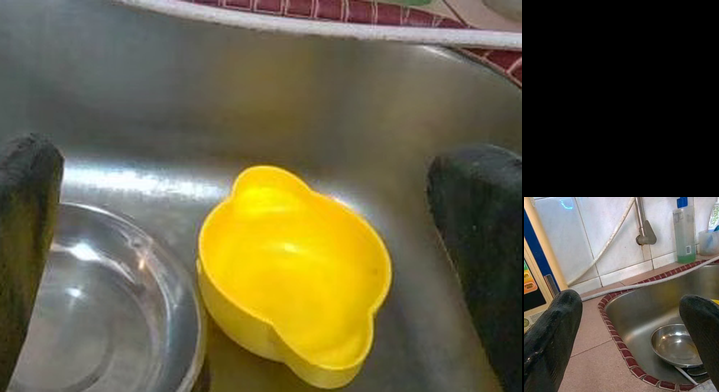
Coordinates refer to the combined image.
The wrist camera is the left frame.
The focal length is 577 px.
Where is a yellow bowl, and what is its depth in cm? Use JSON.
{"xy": [294, 271], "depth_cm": 34.4}
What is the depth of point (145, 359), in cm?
31.2
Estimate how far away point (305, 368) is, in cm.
26.7
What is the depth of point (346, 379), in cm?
26.6
